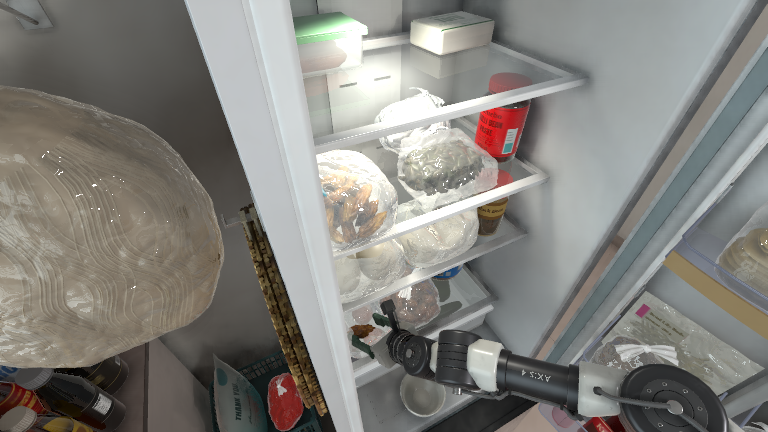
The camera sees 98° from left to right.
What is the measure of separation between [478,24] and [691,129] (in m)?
1.795

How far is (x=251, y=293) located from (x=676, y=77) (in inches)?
47.45

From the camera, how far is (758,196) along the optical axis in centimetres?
44.7

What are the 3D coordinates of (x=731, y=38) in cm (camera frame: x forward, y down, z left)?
(38.4, -20.2, -39.6)

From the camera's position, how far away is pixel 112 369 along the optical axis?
0.856 meters

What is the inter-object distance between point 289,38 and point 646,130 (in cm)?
51.7

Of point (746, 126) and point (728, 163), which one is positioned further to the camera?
point (728, 163)

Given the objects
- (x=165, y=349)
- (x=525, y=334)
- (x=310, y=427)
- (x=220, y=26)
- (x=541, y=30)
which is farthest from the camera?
(x=310, y=427)

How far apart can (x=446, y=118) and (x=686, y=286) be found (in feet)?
1.661

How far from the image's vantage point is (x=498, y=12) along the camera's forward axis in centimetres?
64.5

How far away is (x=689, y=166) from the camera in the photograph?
47.2 cm

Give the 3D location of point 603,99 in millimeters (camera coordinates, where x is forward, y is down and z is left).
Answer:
(518, -179, -338)

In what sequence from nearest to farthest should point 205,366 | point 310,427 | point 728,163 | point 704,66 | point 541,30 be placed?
point 704,66
point 728,163
point 541,30
point 310,427
point 205,366

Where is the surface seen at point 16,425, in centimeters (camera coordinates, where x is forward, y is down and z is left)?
(58.3, 36.3, 63.6)

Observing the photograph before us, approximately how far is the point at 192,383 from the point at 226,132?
3.204 feet

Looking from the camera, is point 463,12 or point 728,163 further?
point 463,12

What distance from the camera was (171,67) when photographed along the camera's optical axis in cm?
67.9

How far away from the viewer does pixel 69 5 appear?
1.851ft

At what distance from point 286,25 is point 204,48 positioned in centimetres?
4.3

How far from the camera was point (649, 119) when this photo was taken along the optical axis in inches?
18.51

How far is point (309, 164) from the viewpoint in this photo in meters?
0.234

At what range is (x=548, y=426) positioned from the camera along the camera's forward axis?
151.5 centimetres

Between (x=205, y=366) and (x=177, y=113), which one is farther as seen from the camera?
(x=205, y=366)
